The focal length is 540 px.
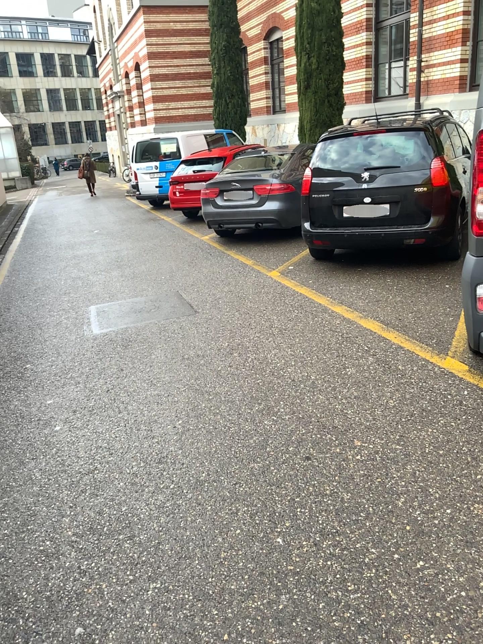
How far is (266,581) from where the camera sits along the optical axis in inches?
78.0

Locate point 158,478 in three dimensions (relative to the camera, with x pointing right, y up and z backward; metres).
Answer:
(-0.41, -0.81, -2.67)

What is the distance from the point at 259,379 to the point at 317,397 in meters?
0.48

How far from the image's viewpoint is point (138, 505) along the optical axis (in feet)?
8.14

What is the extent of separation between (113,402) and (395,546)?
81.6 inches

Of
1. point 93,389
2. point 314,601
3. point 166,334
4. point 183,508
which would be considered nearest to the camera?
point 314,601

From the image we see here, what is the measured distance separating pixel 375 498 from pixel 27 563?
1495 millimetres

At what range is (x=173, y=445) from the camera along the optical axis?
2.95 meters

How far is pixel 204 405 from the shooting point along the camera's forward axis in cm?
338

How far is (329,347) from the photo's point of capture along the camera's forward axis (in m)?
4.05

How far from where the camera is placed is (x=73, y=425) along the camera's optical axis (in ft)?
10.8

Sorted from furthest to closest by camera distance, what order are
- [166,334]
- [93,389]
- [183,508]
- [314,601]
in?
[166,334] > [93,389] > [183,508] > [314,601]

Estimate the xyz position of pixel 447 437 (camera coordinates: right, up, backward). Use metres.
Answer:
(1.06, -0.63, -2.75)

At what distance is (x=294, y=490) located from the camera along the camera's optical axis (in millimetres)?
2477

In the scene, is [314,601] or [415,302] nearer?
[314,601]

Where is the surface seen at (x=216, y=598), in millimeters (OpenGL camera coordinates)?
(-87, -1024, -1932)

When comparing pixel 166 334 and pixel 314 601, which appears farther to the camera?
pixel 166 334

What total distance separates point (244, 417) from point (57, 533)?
121 cm

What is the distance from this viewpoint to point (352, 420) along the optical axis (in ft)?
9.91

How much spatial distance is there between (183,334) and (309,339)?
112cm

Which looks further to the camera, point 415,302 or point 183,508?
point 415,302

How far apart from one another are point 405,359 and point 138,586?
2.39 meters

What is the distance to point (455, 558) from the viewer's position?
6.58 ft
